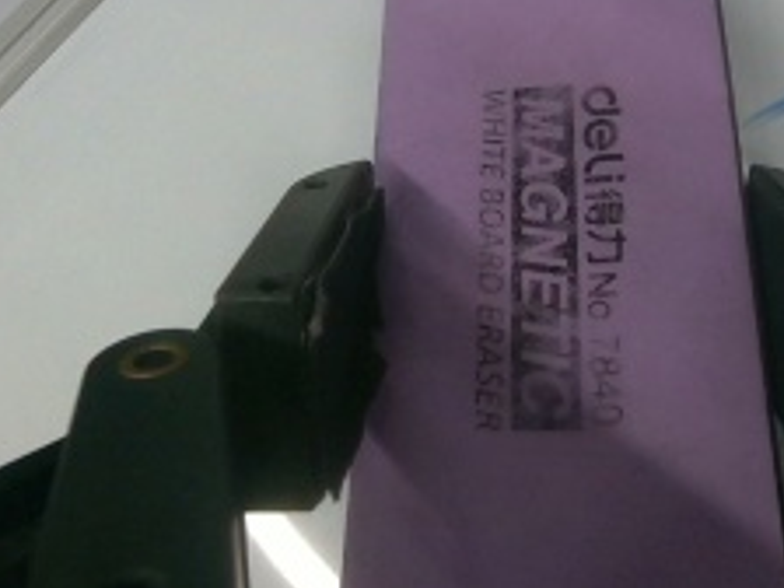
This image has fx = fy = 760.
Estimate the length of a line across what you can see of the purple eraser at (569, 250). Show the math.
Physical size ≈ 4.1 cm
Opposite edges: (386, 250), (747, 250)
Size in pixels = 747 − 386 = 361 px
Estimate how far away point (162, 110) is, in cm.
16.1
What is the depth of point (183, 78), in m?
0.162
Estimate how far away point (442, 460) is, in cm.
8.0
